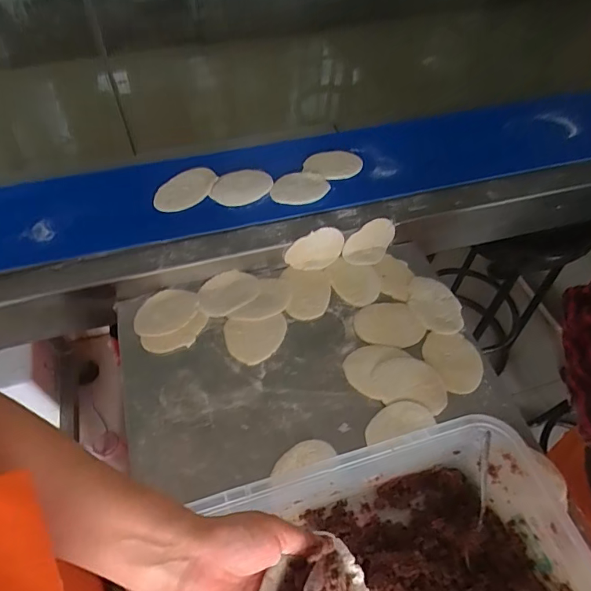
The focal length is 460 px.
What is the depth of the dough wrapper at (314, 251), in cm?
71.4
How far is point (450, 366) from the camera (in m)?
0.632
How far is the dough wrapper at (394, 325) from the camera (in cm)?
67.4
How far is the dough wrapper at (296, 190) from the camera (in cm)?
75.6
